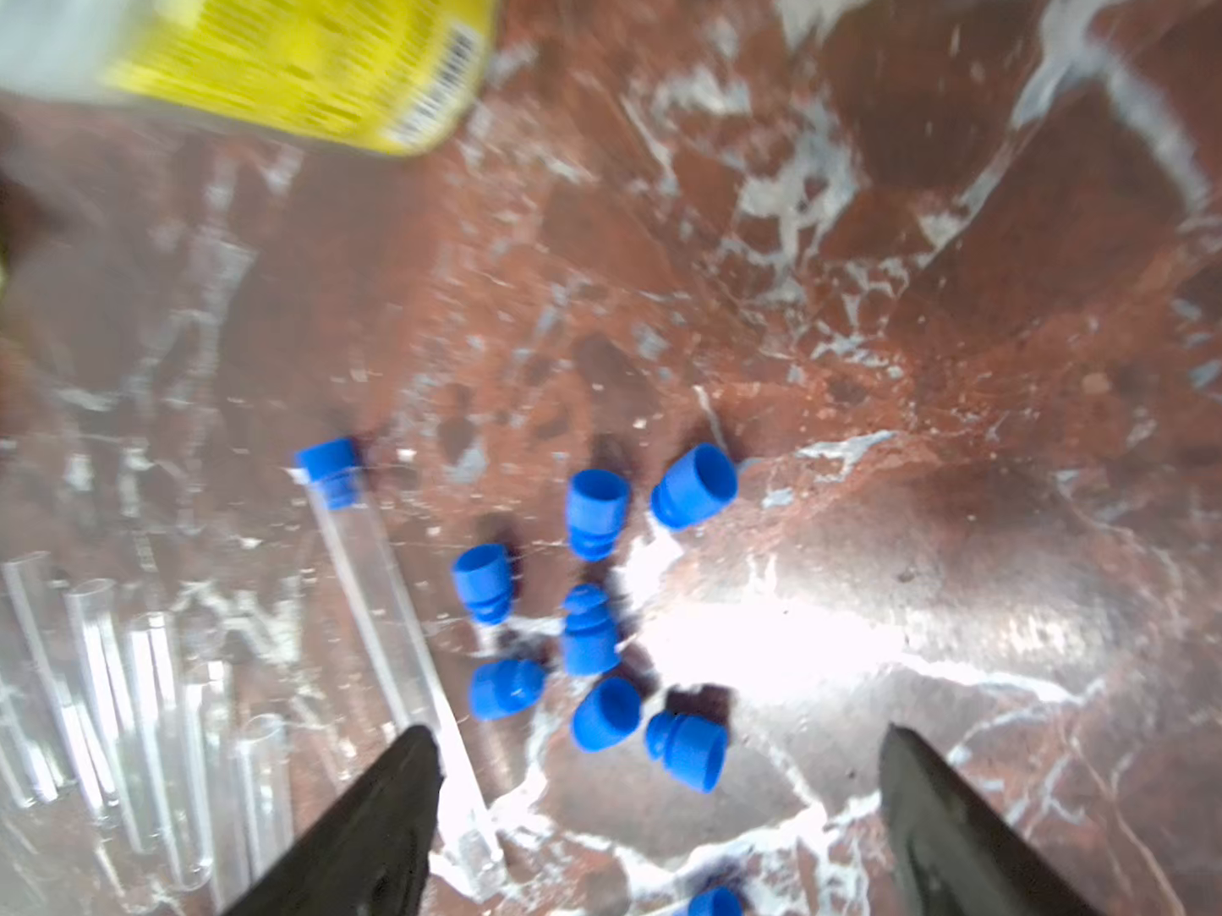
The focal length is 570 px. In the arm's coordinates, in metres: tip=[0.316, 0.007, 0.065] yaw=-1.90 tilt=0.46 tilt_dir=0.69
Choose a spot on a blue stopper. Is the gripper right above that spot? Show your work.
Blue stopper: pixel (698, 487)
Where the gripper would land: (746, 582)
Error right in the image ≈ -0.009 m
Error up in the image ≈ 0.027 m
Image right, in the arm's axes = (cos(yaw), sin(yaw)) = (cos(-1.90), sin(-1.90)) = (-0.323, -0.946)
Image up, in the arm's axes = (-sin(yaw), cos(yaw)) = (0.946, -0.323)
Move = error right × image right + error up × image up = -0.009 × (-0.323, -0.946) + 0.027 × (0.946, -0.323) = (0.028, 0.000) m
New position = tip + move = (0.316, 0.007) + (0.028, 0.000) = (0.344, 0.007) m
Distance to move = √(0.028² + 0.000²) = 0.028 m
Lined up (within 0.02 m)? 0.028 ≥ 0.02, so no
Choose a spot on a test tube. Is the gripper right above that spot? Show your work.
Test tube: pixel (90, 603)
Where the gripper would land: (746, 582)
Error right in the image ≈ -0.338 m
Error up in the image ≈ -0.082 m
Image right, in the arm's axes = (cos(yaw), sin(yaw)) = (cos(-1.90), sin(-1.90)) = (-0.323, -0.946)
Image up, in the arm's axes = (-sin(yaw), cos(yaw)) = (0.946, -0.323)
Move = error right × image right + error up × image up = -0.338 × (-0.323, -0.946) + (-0.082) × (0.946, -0.323) = (0.032, 0.346) m
New position = tip + move = (0.316, 0.007) + (0.032, 0.346) = (0.348, 0.353) m
Distance to move = √(0.032² + 0.346²) = 0.347 m
Lined up (within 0.02 m)? 0.347 ≥ 0.02, so no
